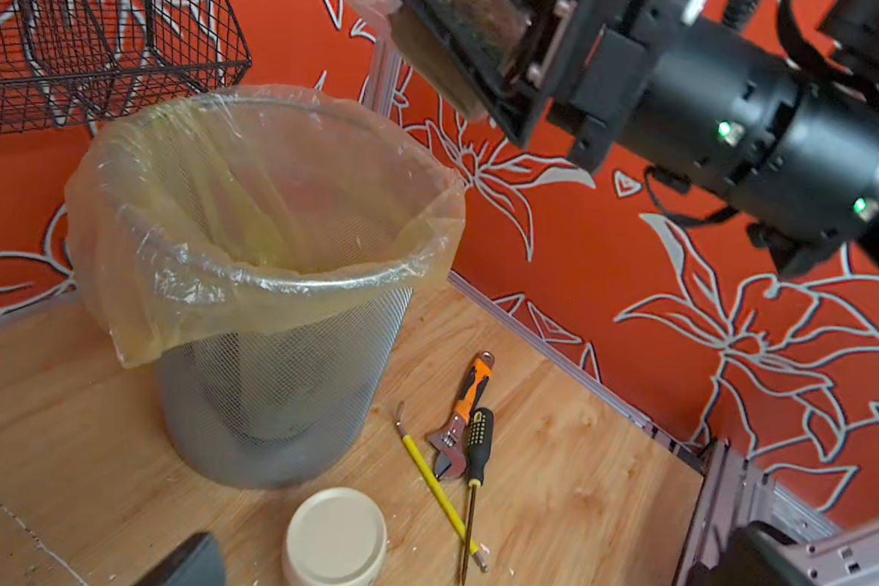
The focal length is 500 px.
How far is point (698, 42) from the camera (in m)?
0.184
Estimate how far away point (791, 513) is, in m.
0.698
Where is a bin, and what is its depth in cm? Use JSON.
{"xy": [278, 396], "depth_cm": 42.4}
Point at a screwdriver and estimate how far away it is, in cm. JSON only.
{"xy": [476, 457], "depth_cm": 58.6}
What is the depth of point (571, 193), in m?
0.763
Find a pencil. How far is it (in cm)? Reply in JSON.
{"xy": [432, 480], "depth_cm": 55.8}
